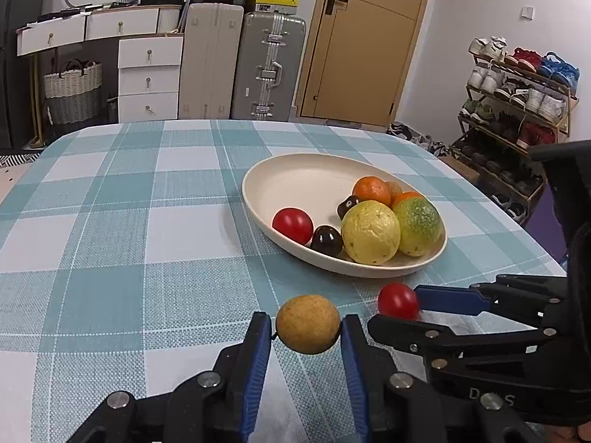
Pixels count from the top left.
Prompt: Let's figure out how wide the brown fruit is.
Response: approximately 25 mm

Prompt: Estimate how far from the lens the desk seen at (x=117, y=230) is.
Response: approximately 221 mm

Prompt: what depth is the brown fruit at
Response: approximately 113 mm

